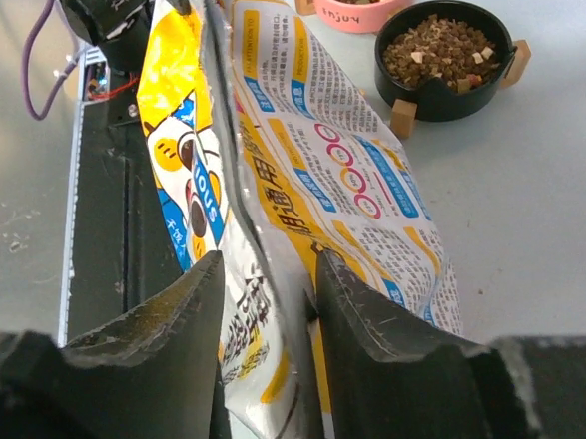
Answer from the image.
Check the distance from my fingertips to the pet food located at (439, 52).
about 35.9 cm
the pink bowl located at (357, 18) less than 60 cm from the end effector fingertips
yes
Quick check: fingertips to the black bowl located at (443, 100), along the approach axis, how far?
about 25.2 cm
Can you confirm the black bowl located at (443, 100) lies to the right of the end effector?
yes
